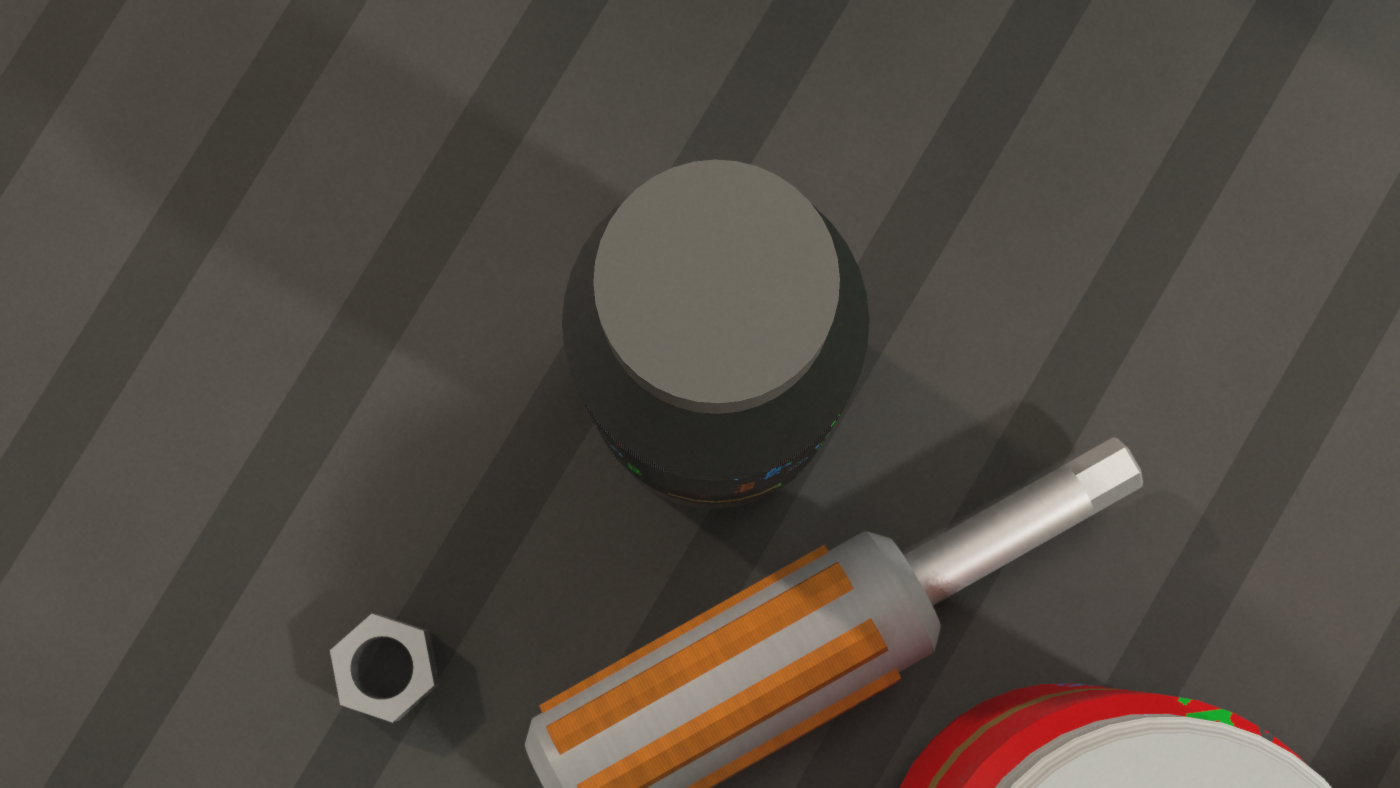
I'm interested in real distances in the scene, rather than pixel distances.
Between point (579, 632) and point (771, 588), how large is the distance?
0.122 ft

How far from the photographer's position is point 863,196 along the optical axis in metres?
0.393

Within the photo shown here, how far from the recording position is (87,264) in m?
0.393

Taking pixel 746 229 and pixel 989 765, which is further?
pixel 989 765

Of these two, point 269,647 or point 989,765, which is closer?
point 989,765

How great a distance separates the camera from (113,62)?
1.301ft

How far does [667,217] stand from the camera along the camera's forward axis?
274 millimetres

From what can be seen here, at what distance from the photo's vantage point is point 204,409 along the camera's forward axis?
39.0 cm

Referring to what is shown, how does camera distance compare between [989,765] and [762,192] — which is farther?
[989,765]

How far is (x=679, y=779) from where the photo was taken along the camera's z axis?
36.3 centimetres

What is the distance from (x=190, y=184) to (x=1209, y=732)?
0.204m

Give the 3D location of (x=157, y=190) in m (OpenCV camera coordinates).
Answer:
(-0.095, -0.036, 0.394)

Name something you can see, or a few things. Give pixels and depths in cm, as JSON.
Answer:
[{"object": "screwdriver", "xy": [797, 645], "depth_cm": 36.1}, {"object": "nut", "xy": [353, 683], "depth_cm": 37.6}]

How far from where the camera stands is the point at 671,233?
27.4cm

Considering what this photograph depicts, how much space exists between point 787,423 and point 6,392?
16.2 cm

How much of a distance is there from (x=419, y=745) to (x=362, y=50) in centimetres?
12.2

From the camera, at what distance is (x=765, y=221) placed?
0.274 meters

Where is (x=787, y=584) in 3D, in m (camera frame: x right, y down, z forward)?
(0.014, 0.031, 0.368)
